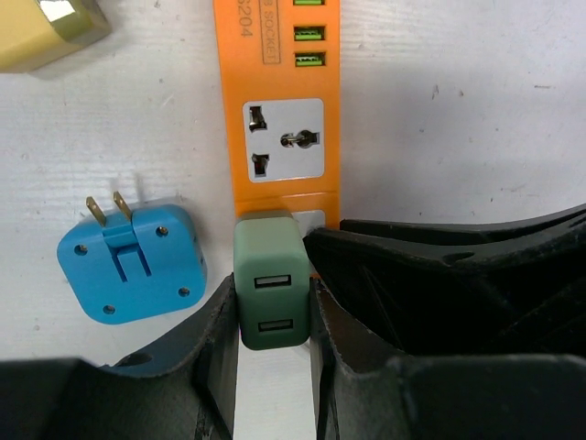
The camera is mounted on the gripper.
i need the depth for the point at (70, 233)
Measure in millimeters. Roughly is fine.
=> 171
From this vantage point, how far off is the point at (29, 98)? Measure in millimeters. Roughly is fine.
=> 158
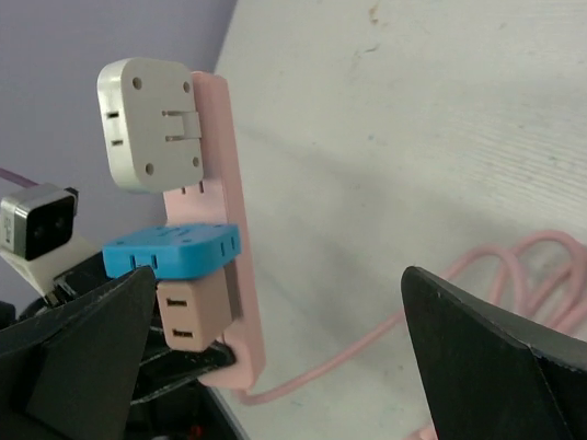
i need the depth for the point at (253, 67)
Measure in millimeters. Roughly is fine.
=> 581
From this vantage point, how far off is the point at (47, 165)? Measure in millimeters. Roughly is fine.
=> 611
